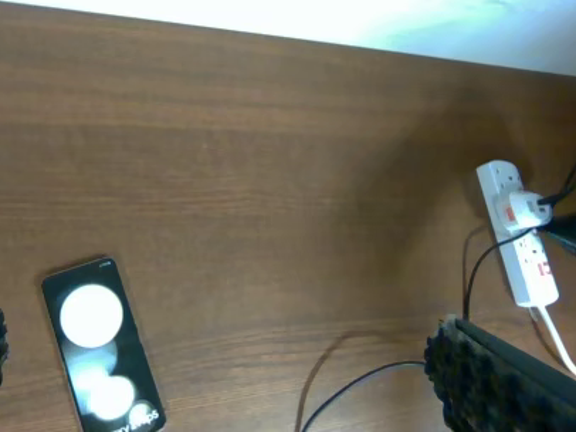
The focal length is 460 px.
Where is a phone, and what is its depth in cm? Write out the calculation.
Location: (95, 331)
Edge pixels: (64, 366), (139, 341)
Apparent span = √((139 - 64)² + (366 - 341)²) = 79 px
Physical span ≈ 6.9 cm
Distance = focal length · physical span / apparent span = 460 · 6.9 / 79 = 40.2 cm
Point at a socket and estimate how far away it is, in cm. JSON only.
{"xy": [525, 259], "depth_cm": 63.3}
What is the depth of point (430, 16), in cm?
65.3
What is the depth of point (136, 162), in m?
0.507
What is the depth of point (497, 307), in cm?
62.0
